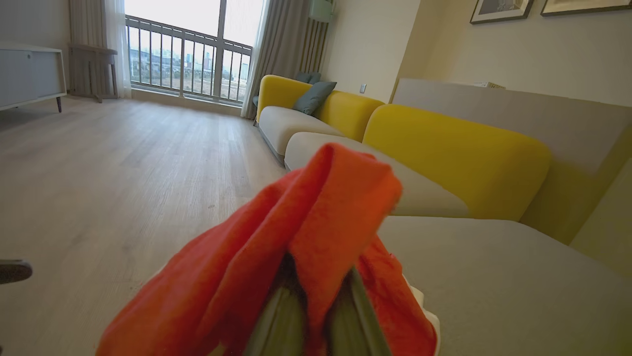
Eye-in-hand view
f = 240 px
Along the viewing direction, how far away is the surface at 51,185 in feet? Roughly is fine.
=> roughly 4 ft
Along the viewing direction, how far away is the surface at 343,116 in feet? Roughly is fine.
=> roughly 7 ft
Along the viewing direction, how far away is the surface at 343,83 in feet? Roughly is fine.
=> roughly 10 ft
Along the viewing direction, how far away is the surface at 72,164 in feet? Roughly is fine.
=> roughly 4 ft
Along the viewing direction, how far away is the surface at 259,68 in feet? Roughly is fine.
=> roughly 12 ft
